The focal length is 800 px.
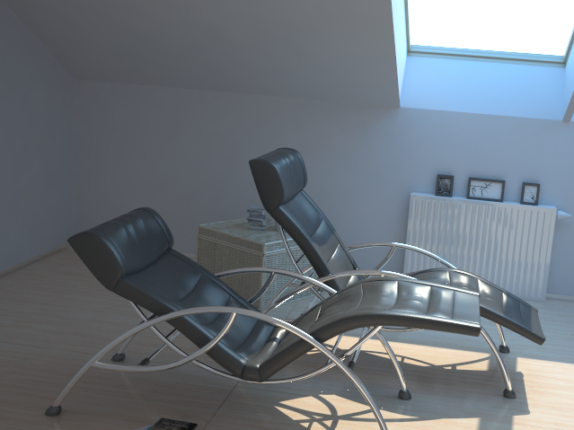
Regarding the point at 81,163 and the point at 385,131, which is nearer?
the point at 385,131

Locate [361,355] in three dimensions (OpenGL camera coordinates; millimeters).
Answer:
(481, -903, -5114)

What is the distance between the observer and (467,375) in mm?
4854

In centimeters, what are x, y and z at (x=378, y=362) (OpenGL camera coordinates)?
(58, -93, -501)

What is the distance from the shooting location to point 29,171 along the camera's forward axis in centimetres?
663

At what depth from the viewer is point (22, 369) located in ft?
15.3

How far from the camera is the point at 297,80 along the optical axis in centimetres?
645

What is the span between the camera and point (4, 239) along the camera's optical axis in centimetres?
639

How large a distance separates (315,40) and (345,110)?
1050 millimetres

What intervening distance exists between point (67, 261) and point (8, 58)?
5.76ft

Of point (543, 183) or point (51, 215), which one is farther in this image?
point (51, 215)

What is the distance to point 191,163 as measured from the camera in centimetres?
710

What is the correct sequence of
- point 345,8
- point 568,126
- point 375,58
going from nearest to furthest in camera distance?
point 345,8 < point 375,58 < point 568,126

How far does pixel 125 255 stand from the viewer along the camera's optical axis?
404 centimetres

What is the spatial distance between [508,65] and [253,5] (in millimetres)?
2371

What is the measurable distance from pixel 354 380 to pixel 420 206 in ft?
10.1

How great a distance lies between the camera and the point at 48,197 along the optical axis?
697 centimetres

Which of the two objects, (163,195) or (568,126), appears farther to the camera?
(163,195)

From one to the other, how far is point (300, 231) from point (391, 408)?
45.1 inches

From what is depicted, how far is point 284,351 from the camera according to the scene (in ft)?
12.6

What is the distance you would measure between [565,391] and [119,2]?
13.1 ft

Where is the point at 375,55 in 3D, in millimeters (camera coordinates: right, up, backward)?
(647, 1176, -5820)

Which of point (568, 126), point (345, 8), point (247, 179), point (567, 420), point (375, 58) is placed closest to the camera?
point (567, 420)
